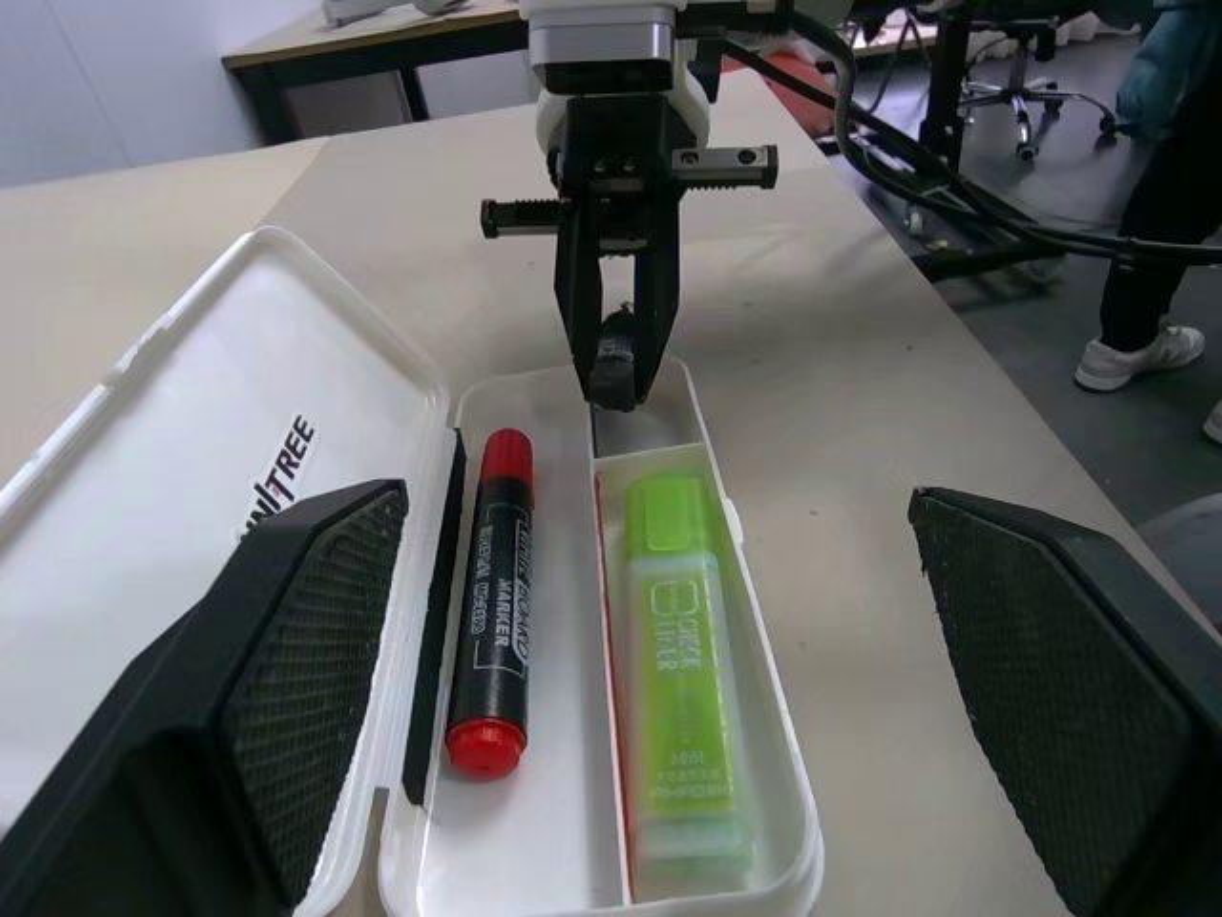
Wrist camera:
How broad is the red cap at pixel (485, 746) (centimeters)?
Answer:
1.6
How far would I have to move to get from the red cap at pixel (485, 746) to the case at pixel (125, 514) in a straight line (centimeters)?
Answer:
9.1
